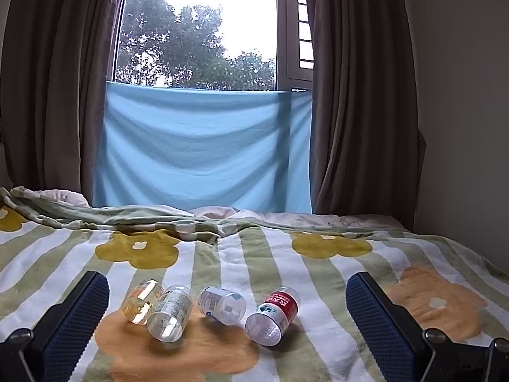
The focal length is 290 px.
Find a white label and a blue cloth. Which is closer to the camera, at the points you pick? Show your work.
White label: pixel (176, 304), depth ≈ 46.5 cm
Blue cloth: pixel (202, 151), depth ≈ 137.8 cm
Depths: 46.5 < 137.8
Closer: white label
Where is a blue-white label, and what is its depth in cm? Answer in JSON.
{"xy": [223, 304], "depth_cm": 46.1}
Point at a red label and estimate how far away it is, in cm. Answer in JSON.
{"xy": [281, 301], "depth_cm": 46.9}
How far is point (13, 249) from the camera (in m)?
0.617
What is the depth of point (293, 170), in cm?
142.3
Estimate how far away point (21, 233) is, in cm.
72.2
